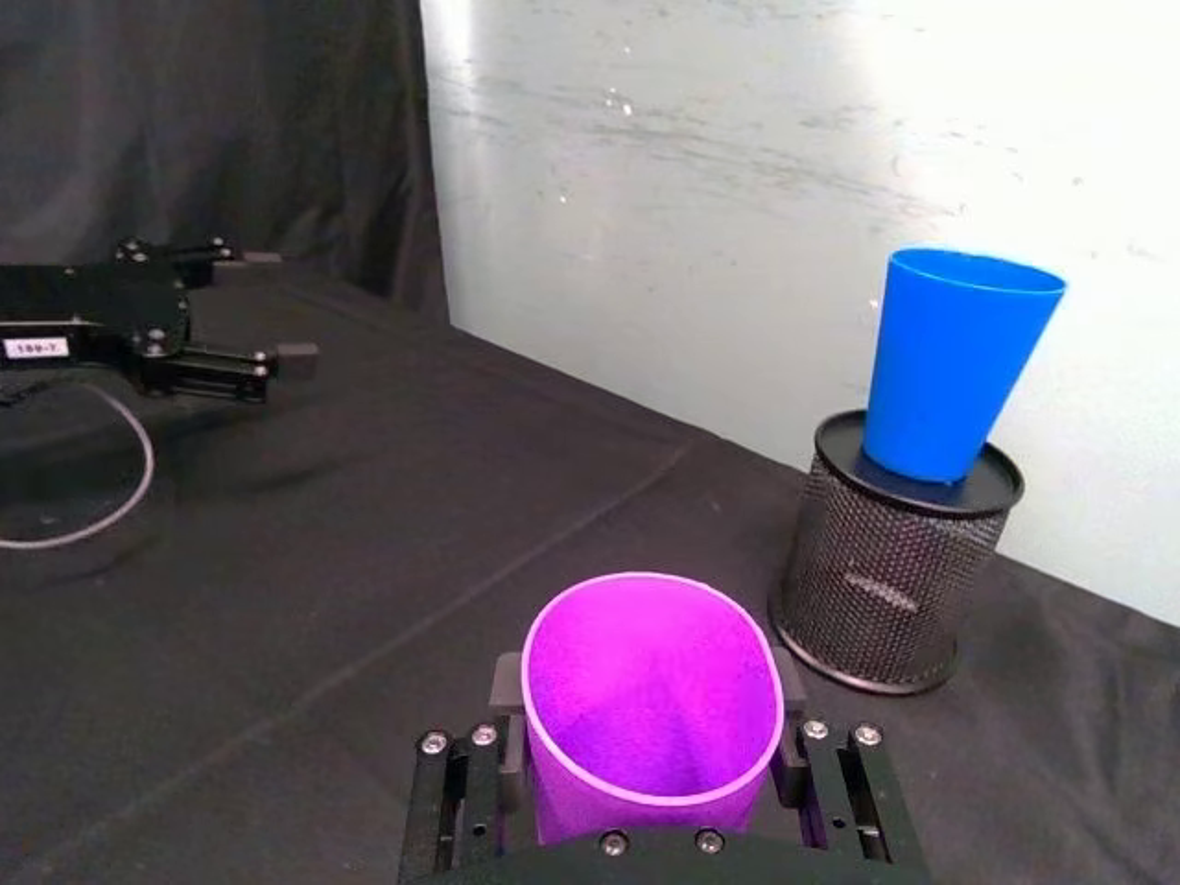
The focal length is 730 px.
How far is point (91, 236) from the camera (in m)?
0.720
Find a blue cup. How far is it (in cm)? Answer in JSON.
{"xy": [965, 318], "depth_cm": 25.5}
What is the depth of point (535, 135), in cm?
91.2
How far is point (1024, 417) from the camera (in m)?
0.666
